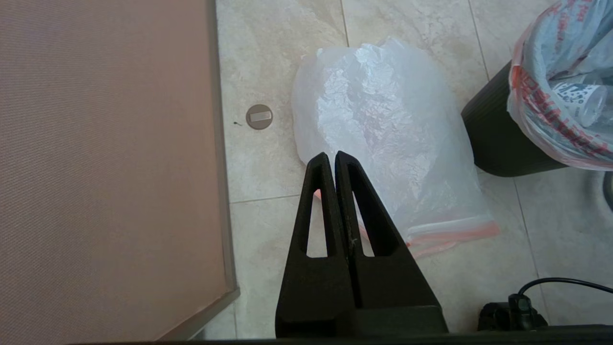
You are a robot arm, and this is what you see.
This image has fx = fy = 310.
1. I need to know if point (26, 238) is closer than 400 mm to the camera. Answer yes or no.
yes
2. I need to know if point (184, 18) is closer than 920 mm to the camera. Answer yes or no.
yes
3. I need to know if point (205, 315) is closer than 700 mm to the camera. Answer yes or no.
yes
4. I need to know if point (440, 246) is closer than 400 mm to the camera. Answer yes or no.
no
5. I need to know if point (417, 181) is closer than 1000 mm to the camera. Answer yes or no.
yes
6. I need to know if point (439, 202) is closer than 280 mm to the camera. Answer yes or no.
no
